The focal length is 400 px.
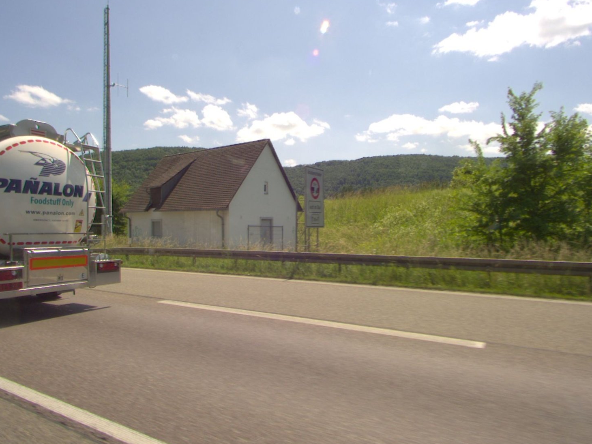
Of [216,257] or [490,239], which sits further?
[490,239]

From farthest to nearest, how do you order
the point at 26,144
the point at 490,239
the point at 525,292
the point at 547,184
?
1. the point at 490,239
2. the point at 547,184
3. the point at 525,292
4. the point at 26,144

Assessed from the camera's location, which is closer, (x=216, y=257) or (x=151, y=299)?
(x=151, y=299)

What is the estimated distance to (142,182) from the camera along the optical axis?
29190mm

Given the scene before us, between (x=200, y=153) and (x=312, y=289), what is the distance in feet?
66.7

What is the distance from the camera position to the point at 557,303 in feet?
28.2

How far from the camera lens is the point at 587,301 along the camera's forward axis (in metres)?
8.67

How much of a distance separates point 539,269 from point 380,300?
4.01 m

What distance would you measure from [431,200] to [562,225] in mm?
8301

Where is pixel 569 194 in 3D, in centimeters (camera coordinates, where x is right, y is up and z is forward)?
(967, 92, 1466)

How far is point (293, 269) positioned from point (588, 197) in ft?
36.3

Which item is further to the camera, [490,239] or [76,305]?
[490,239]

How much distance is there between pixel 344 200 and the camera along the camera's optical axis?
32.6 m

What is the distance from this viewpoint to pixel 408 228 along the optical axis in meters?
20.6

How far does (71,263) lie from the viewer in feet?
21.8

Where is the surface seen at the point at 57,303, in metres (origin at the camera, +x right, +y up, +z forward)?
(-4.85, -1.60, 7.81)

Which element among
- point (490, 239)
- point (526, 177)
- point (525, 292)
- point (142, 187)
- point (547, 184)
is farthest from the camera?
point (142, 187)

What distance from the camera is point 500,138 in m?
15.4

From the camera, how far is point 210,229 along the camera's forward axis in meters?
23.1

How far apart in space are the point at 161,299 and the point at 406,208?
63.6 feet

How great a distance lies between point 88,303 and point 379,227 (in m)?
19.2

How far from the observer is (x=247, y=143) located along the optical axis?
84.8 ft

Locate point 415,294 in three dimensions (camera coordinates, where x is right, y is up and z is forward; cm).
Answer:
(281, -165, 960)
